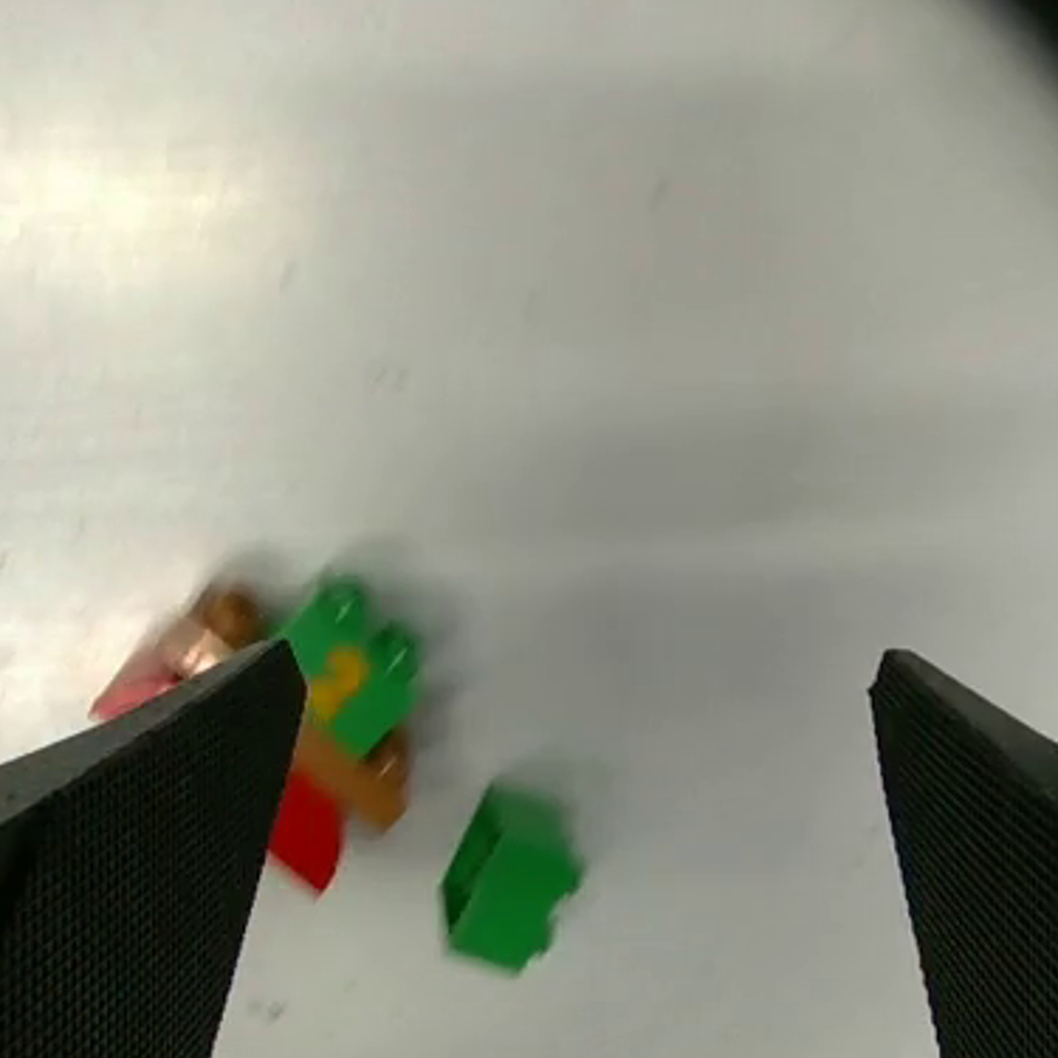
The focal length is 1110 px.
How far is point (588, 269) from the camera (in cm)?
26.2
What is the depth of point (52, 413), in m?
0.24
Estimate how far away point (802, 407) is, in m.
0.28
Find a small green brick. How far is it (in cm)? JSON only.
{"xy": [512, 867], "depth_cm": 25.0}
